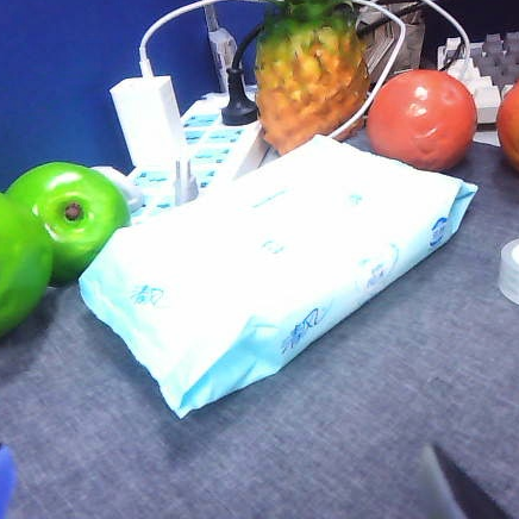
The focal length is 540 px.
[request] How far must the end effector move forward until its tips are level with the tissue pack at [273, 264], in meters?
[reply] 0.162 meters
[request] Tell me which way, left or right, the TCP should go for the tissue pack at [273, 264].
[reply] Right
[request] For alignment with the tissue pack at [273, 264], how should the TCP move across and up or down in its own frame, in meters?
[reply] 0.011 meters to the right; 0.064 meters down
